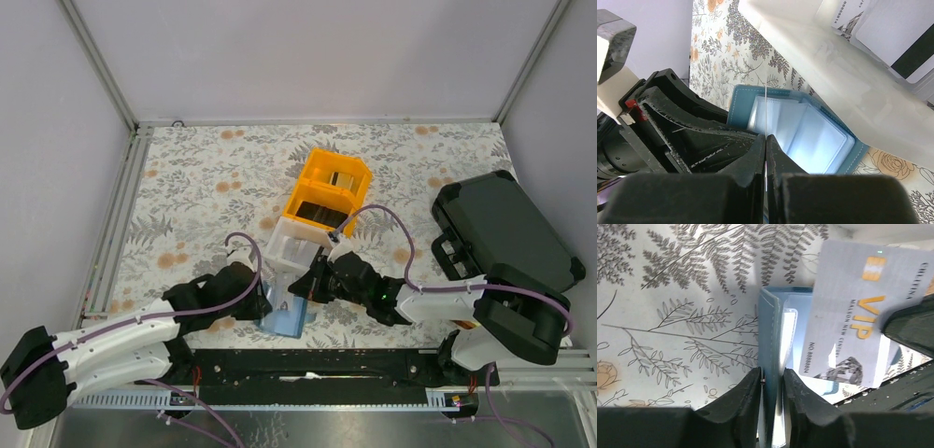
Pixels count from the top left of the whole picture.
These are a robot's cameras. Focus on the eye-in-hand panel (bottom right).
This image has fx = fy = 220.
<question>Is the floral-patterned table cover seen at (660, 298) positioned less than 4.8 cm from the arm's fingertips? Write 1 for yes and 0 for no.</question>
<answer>0</answer>
